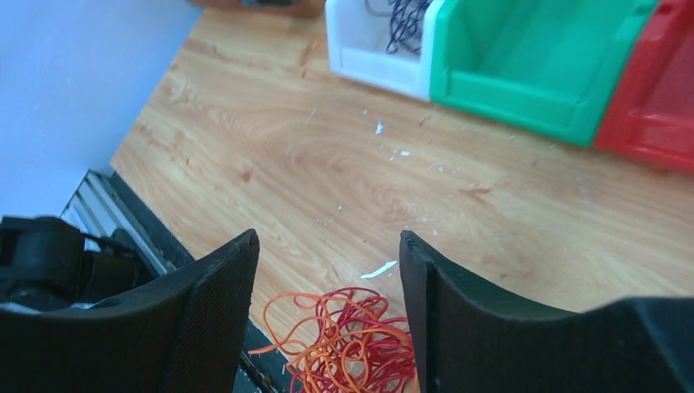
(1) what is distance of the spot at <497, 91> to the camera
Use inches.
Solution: Approximately 9.8 inches.
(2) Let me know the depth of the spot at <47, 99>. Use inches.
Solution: Approximately 22.1 inches.
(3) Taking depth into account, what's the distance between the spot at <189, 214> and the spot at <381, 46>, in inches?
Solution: Approximately 12.2 inches.
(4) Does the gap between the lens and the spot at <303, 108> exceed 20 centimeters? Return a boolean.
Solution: True
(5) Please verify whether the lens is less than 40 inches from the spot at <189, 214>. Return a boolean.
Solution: True
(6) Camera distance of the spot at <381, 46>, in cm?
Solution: Approximately 37.0 centimeters.
